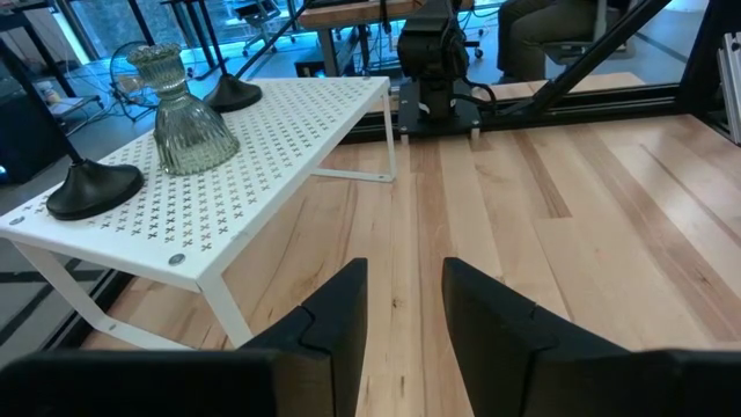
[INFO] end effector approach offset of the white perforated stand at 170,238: 0.124 m
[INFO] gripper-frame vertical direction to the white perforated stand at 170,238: down
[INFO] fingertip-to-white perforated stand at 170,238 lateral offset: 0.142 m left
